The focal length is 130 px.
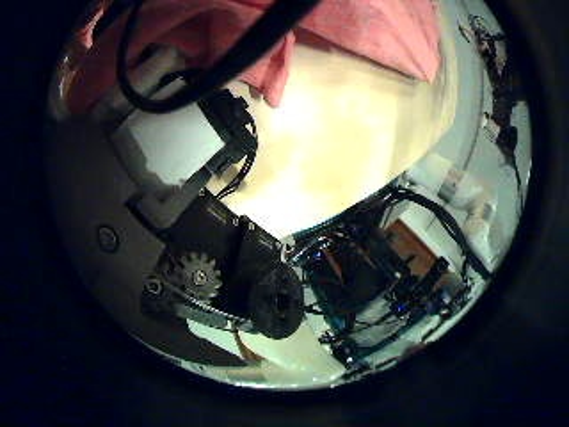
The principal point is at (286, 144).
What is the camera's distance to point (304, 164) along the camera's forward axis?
4.99 inches

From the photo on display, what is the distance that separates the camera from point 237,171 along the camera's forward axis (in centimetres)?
10.9

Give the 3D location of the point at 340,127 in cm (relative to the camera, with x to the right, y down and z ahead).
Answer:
(5.1, -1.6, 12.2)

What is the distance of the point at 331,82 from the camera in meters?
0.103

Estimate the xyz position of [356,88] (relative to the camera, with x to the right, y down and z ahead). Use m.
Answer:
(0.065, -0.052, 0.111)

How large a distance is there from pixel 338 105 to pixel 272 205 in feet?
0.391

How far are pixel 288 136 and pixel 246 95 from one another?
0.046 meters

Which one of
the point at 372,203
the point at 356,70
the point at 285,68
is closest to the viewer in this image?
the point at 285,68

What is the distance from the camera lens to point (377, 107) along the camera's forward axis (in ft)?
0.418

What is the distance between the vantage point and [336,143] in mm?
128

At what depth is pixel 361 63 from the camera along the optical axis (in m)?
0.103

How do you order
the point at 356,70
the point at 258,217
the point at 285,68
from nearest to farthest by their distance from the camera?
1. the point at 285,68
2. the point at 356,70
3. the point at 258,217

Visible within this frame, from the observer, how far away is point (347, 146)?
134mm

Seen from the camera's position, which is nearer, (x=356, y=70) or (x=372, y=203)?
(x=356, y=70)

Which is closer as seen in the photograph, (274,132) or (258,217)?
(274,132)

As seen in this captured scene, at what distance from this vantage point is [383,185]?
198 mm

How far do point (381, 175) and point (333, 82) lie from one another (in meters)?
0.169

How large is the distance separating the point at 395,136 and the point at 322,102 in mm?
136

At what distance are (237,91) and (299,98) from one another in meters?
0.046

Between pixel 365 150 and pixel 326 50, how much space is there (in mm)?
116

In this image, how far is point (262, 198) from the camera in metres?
0.128

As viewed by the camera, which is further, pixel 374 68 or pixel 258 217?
pixel 258 217

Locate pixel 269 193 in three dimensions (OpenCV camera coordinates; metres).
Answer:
(-0.017, 0.048, 0.128)
